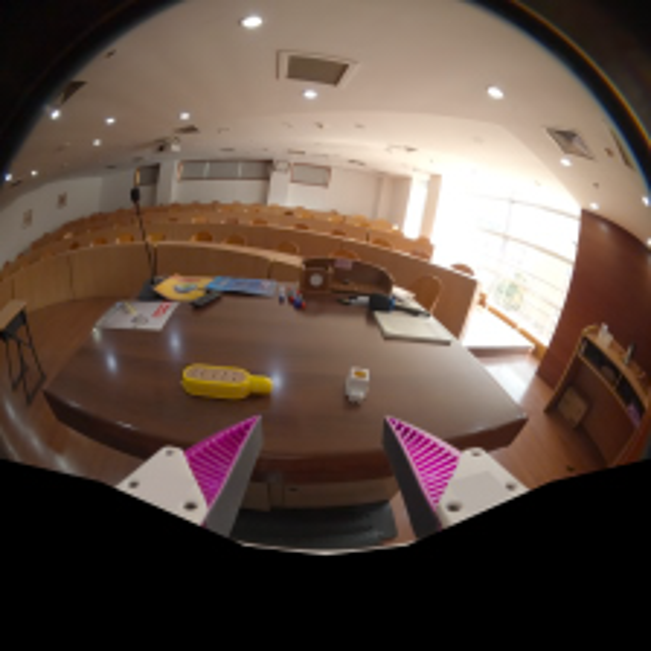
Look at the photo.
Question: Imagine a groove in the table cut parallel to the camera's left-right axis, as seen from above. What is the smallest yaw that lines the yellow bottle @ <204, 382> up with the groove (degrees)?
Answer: 11

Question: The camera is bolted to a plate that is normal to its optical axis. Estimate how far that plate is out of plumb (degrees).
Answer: 26

